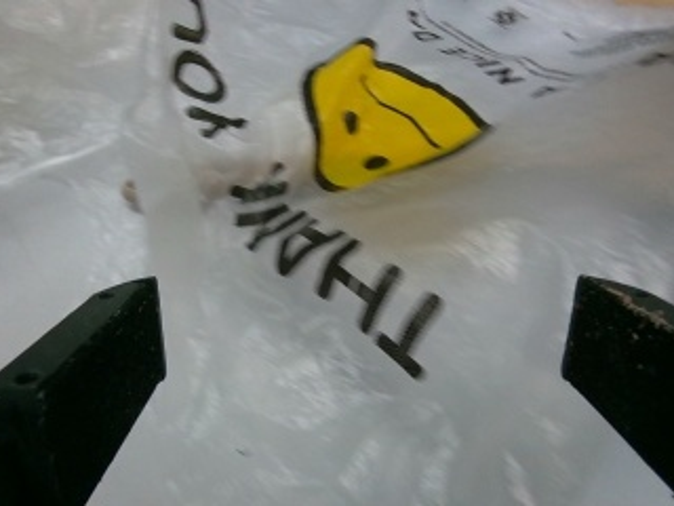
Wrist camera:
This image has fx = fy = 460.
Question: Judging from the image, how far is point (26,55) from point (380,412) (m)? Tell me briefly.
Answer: That's roughly 0.319 metres.

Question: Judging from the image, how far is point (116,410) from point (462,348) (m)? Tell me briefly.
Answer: That's roughly 0.142 metres.

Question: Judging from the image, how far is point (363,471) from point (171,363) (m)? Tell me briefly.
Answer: That's roughly 0.087 metres.

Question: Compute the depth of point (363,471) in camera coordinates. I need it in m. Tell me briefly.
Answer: Depth: 0.164 metres.

